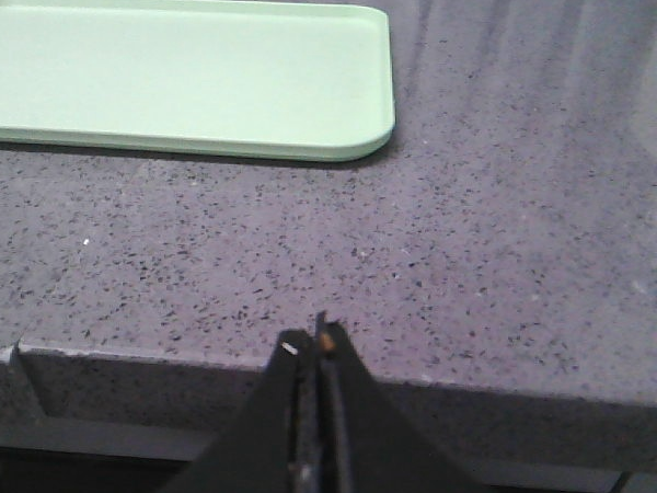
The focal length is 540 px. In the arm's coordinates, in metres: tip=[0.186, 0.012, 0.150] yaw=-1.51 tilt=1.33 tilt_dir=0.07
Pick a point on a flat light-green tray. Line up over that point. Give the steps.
Flat light-green tray: at (176, 76)
Going straight down, the gripper lands at: (321, 488)
Gap right in the image ≈ -0.090 m
Gap up in the image ≈ 0.277 m
Image right, in the arm's axes = (cos(yaw), sin(yaw)) = (cos(-1.51), sin(-1.51)) = (0.061, -0.998)
Image up, in the arm's axes = (-sin(yaw), cos(yaw)) = (0.998, 0.061)
Move = gap right × image right + gap up × image up = -0.090 × (0.061, -0.998) + 0.277 × (0.998, 0.061) = (0.271, 0.107) m
Target = tip + move = (0.186, 0.012) + (0.271, 0.107) = (0.457, 0.119) m
Length of the move = √(0.271² + 0.107²) = 0.291 m
Lined up already (within 0.02 m)? 0.291 ≥ 0.02, so no
